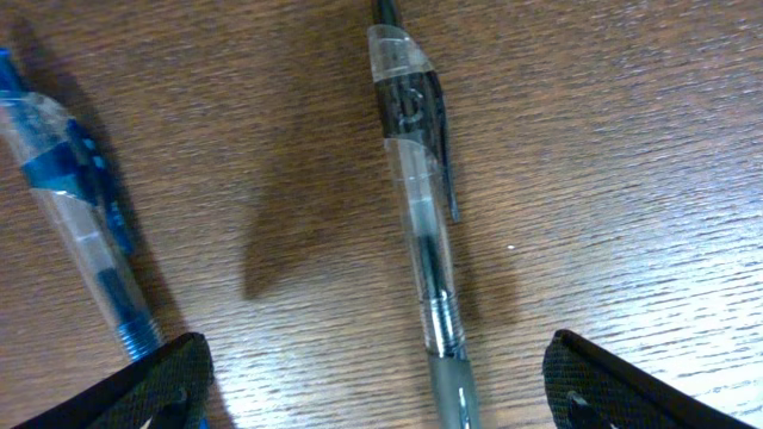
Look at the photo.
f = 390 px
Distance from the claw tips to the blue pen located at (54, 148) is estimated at 10 centimetres.
